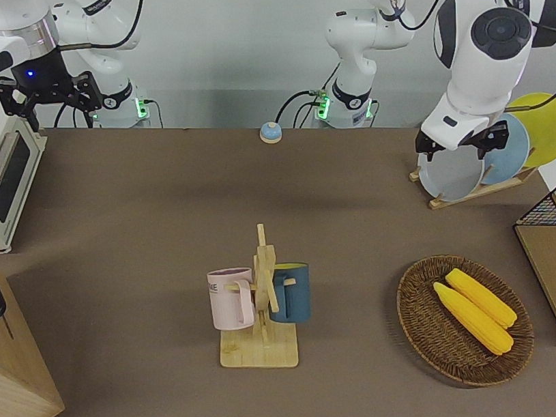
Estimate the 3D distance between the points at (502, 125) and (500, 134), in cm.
1.7
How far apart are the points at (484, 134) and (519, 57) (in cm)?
19.5
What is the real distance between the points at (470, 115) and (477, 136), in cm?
8.1
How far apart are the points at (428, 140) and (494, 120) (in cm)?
12.8
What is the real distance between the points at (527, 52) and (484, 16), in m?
0.07
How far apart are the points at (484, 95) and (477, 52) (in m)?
0.07
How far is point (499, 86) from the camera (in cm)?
57.2
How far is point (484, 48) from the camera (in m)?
0.54
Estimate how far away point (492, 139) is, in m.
0.78
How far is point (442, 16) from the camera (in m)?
0.62
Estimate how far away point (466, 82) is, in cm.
59.1
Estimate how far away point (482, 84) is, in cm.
57.6
